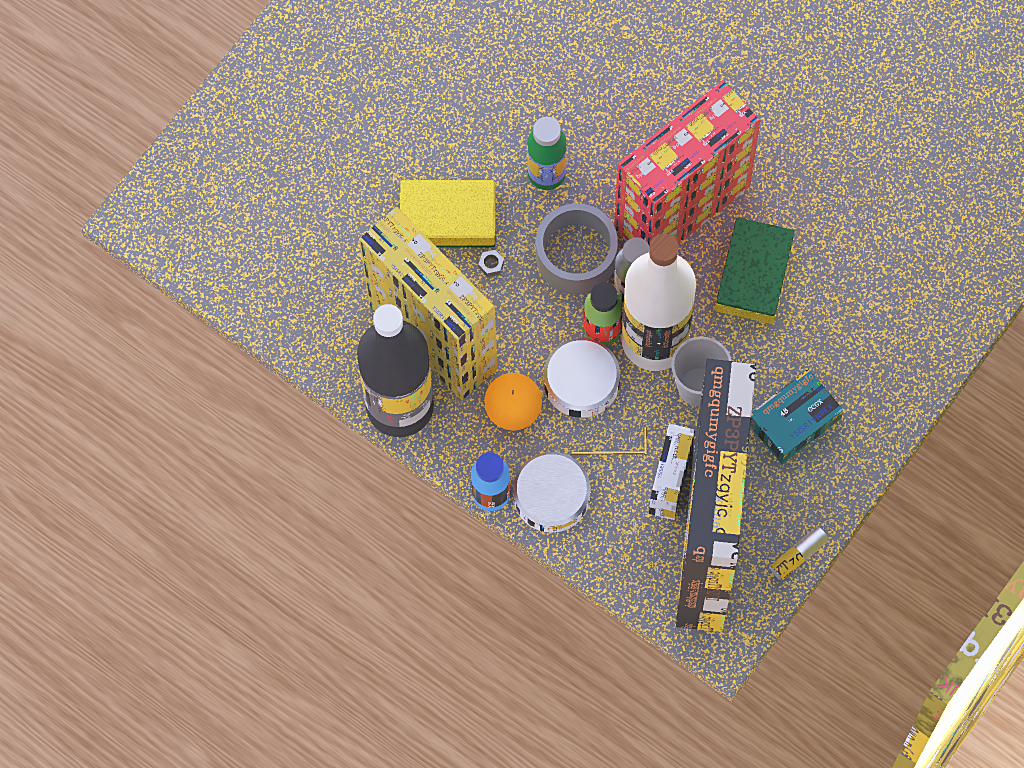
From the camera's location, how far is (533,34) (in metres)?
3.935

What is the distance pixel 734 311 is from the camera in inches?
150.14

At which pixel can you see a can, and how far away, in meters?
(551, 492), 3.732 meters

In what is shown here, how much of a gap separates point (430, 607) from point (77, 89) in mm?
894

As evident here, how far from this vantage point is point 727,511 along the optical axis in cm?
343.4

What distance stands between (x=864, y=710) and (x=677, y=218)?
3.179ft

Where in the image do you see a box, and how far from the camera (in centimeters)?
[671,471], 370.0 centimeters

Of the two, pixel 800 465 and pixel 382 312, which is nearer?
pixel 382 312

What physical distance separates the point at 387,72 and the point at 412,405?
449mm

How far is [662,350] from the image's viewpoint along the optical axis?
3.741m

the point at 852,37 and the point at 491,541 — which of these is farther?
the point at 491,541

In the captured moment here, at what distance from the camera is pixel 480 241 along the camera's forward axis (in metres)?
3.836

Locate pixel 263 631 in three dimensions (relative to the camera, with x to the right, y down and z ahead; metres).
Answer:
(-0.329, 0.328, 4.502)

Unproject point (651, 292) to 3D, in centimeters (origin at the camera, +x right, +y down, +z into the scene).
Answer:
(14.8, -9.7, 360.6)

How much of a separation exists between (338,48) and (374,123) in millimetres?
103

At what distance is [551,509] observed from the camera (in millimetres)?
3726

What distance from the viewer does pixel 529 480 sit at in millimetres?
3736

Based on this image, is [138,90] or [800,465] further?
[138,90]

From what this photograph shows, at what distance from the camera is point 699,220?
3.836 meters
